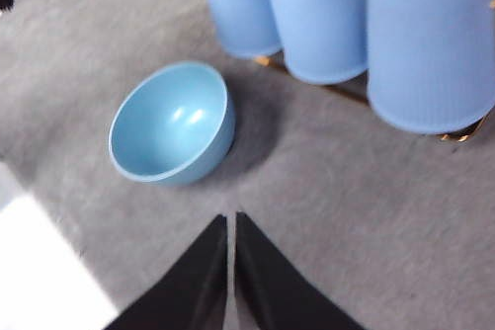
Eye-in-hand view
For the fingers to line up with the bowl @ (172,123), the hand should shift fifty-six millimetres to the left.
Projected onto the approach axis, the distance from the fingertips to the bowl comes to three hundred two millimetres.
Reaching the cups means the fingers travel one hundred two millimetres to the right, thirty-four millimetres up and one hundred thirty-four millimetres forward.
